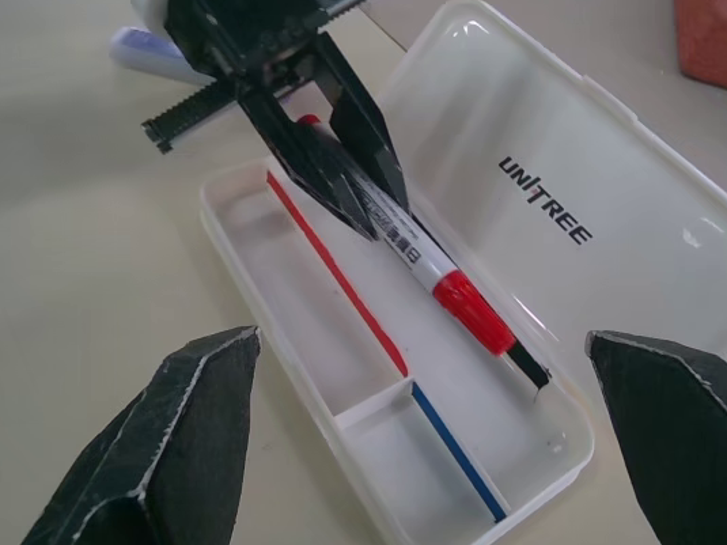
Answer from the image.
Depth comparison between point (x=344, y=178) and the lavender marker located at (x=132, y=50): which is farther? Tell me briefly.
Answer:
The lavender marker located at (x=132, y=50) is farther.
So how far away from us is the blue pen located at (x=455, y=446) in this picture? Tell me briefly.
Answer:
Maybe 19.7 centimeters.
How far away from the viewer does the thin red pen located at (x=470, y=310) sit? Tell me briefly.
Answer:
Around 20.5 centimeters.
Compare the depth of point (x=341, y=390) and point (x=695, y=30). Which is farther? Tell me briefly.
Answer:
That would be point (x=695, y=30).
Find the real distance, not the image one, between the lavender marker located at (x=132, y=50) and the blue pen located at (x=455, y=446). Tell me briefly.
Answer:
Straight line: 28.7 centimeters.
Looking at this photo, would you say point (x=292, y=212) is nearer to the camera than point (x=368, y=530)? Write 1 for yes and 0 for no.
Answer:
0
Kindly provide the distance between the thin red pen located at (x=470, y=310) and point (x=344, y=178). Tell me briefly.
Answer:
About 7.2 centimeters apart.
